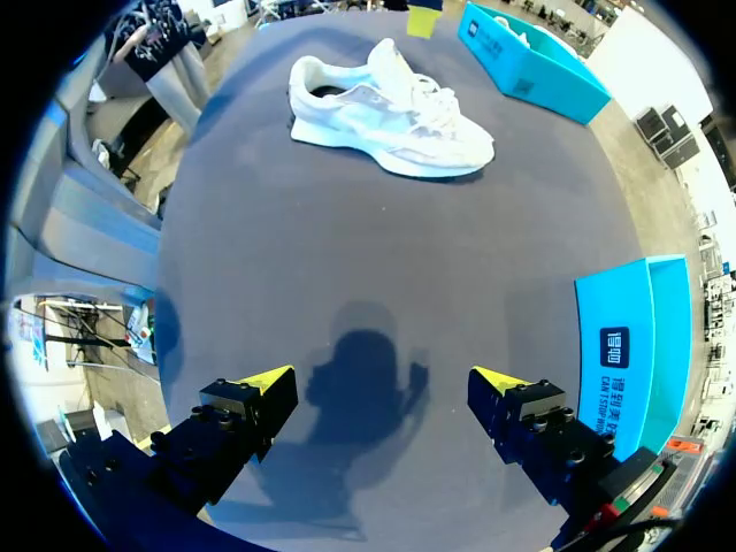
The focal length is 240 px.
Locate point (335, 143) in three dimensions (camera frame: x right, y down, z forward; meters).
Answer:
(-0.066, -0.191, 0.287)

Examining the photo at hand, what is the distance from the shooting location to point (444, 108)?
0.751 feet

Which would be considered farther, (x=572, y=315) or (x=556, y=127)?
(x=556, y=127)

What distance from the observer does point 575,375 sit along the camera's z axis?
265mm

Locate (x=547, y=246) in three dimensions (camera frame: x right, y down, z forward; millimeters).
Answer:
(242, -53, 295)

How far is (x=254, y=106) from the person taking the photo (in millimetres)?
308

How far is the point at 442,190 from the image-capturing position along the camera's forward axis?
0.30m

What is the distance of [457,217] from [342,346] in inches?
8.22

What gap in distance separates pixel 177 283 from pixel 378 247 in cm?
29.0

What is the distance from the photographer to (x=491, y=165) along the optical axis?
12.24 inches

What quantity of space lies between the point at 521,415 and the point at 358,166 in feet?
1.03

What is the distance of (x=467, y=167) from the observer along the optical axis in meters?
0.28

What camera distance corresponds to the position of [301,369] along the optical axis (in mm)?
248

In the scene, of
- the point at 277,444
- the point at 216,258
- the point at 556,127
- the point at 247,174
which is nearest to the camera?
the point at 277,444

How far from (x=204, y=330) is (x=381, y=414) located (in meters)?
0.24

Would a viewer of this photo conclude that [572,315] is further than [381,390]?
Yes

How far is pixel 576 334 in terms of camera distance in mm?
276

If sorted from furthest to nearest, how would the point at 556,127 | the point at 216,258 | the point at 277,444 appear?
the point at 556,127 → the point at 216,258 → the point at 277,444

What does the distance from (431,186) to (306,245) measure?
6.91 inches

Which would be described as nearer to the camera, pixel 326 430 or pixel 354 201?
pixel 326 430

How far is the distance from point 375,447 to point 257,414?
0.743 feet

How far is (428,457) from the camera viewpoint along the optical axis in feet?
0.78

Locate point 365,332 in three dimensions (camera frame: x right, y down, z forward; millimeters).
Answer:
(-20, 54, 260)
